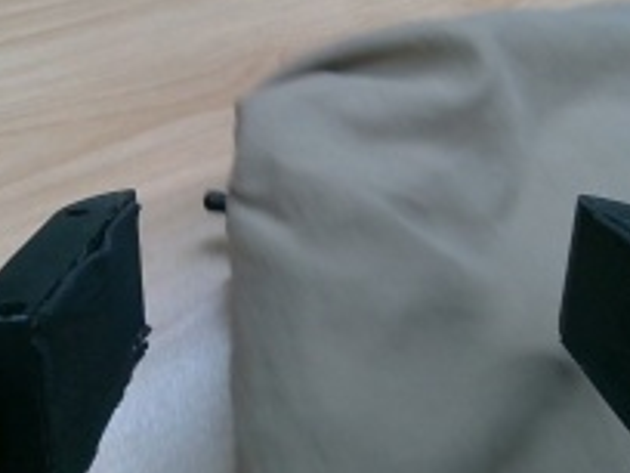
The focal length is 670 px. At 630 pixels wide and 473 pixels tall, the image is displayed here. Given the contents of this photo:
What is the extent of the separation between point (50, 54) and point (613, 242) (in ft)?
0.668

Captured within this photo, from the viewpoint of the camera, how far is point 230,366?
174 mm

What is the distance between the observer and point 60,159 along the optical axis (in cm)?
20.5

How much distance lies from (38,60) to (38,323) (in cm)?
18.9

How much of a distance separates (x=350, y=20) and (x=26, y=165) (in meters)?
0.136

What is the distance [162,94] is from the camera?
226 millimetres

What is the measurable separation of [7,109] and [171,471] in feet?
0.426

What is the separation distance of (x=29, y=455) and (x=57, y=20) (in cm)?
21.0

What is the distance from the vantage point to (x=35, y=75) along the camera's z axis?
0.223m

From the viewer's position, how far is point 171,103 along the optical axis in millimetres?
225

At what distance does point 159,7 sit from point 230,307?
13.3 centimetres

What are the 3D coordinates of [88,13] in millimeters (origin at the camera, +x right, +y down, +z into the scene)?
(-86, -84, 245)

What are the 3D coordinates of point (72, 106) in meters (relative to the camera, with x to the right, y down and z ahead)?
(-0.081, -0.043, 0.218)

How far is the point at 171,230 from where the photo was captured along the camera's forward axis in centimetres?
19.6

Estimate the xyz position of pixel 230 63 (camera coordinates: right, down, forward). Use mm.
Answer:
(-31, -63, 240)

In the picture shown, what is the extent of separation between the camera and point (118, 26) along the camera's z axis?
0.243 metres

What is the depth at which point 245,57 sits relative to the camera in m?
0.243

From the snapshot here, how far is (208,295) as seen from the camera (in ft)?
0.609

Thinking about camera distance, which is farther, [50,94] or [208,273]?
[50,94]
